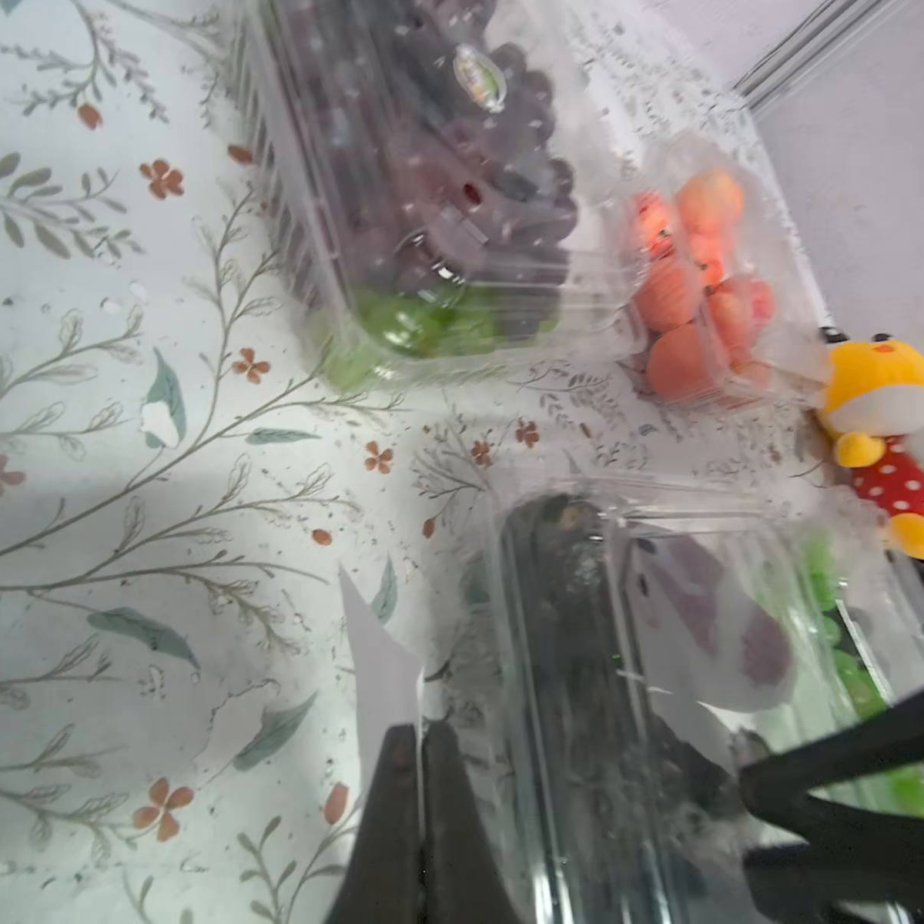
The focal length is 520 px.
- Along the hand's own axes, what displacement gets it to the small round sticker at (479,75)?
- 1.7cm to the right, 11.8cm up and 15.7cm forward from the fingertips.
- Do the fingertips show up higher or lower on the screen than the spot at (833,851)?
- In the photo, the fingertips appear higher than the spot at (833,851).
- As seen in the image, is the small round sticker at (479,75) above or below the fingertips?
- In the image, the small round sticker at (479,75) is above the fingertips.
